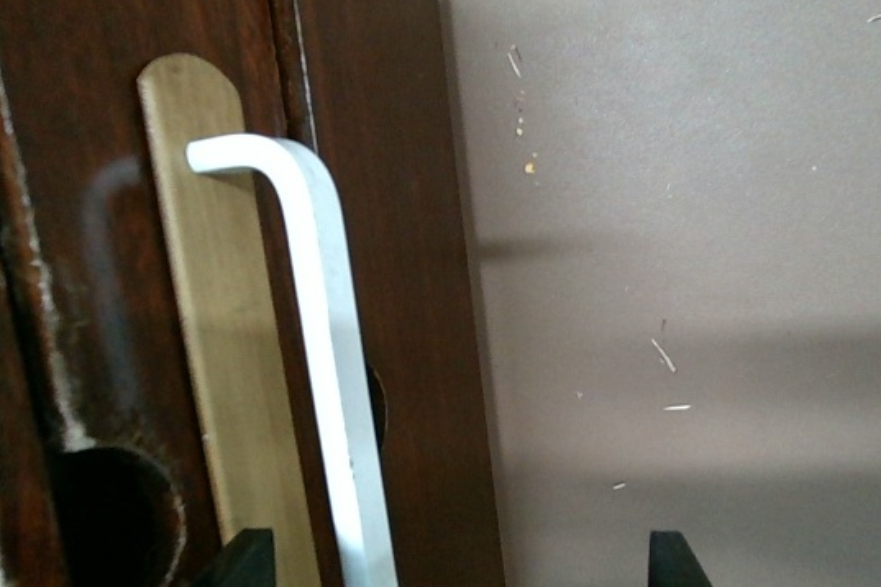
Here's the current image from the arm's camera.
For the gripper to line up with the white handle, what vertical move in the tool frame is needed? Up by 0.09 meters
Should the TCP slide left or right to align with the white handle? Left
